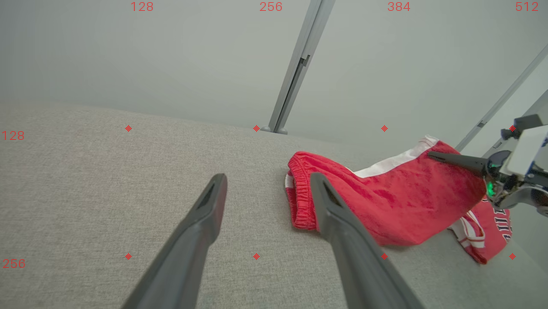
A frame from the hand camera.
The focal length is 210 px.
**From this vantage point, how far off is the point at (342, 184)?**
0.271 m.

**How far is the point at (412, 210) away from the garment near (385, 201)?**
0.039 m.

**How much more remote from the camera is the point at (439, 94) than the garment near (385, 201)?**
0.548 m.

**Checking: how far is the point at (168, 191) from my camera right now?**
0.245 m.

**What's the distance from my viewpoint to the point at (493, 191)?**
0.261 m.

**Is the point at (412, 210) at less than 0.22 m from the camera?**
Nope.

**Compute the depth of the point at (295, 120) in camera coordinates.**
0.802 m.

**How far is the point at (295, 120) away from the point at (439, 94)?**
0.611 m.

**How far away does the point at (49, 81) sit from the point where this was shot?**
0.512 m.

